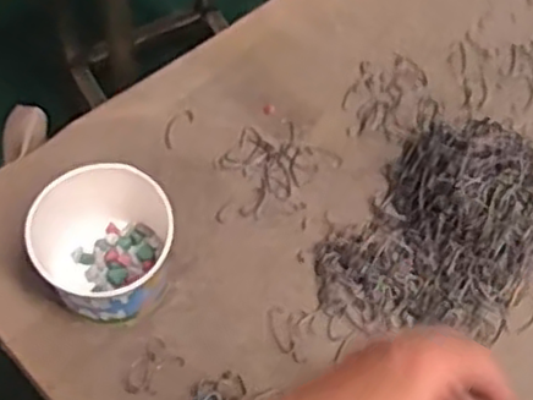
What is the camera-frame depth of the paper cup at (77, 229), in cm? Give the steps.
Edge pixels: (98, 163), (98, 320)
Actual span parallel to the image plane ≈ 10.9 cm
Apparent span = 320 - 163 = 157 px
Focal length ≈ 840 px
Depth = focal length · actual span / apparent span = 840 · 10.9 / 157 = 58.3 cm
